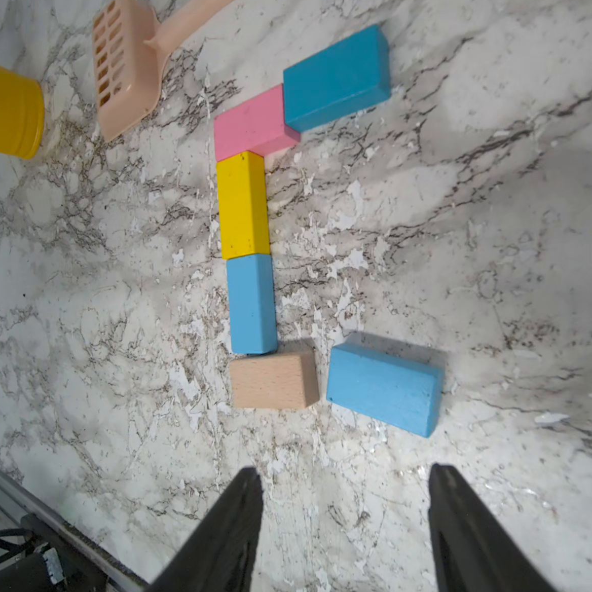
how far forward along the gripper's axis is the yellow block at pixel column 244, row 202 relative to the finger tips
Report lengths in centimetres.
The yellow block at pixel column 244, row 202 is 15.3 centimetres ahead.
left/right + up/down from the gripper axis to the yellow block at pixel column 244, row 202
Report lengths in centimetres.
The sideways and vertical offset from the gripper's axis to the yellow block at pixel column 244, row 202 is 6.0 centimetres to the left and 4.0 centimetres up.
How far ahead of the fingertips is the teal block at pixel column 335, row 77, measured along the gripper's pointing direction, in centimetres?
About 14.4 centimetres.
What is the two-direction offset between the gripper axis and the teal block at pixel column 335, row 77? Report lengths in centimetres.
To line the gripper up with the teal block at pixel column 335, row 77 in its own frame, it should move 0.3 centimetres to the left and 10.3 centimetres up.
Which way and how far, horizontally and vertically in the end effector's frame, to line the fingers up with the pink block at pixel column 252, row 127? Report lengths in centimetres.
The in-plane displacement from the gripper axis to the pink block at pixel column 252, row 127 amounts to 5.4 centimetres to the left and 8.0 centimetres up.
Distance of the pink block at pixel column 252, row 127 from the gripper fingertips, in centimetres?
Around 19.3 centimetres to the pink block at pixel column 252, row 127.
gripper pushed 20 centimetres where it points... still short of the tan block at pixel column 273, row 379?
nope
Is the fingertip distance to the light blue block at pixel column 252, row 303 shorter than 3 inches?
nope
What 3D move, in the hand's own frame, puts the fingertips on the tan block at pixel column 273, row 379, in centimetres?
The fingertips will meet the tan block at pixel column 273, row 379 after a gripper-frame move of 3.9 centimetres to the left, 4.6 centimetres down and 9.9 centimetres forward.
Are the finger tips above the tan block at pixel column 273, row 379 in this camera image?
Nope.
